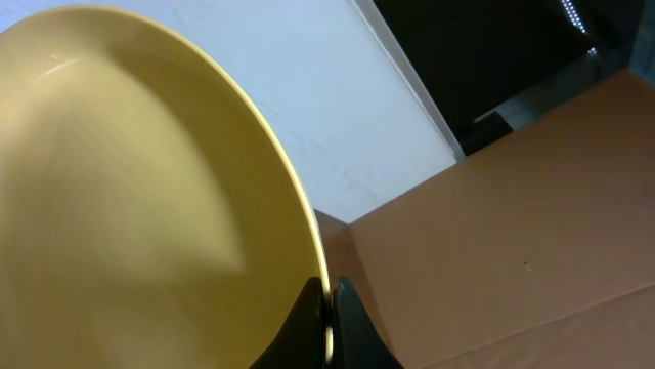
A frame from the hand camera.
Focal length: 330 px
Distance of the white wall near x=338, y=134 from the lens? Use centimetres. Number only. 66.1
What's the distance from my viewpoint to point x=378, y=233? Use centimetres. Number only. 92.7
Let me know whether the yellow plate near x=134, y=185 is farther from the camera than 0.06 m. Yes.
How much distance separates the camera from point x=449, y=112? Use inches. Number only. 32.9
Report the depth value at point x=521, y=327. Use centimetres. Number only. 68.6
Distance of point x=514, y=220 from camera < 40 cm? No.
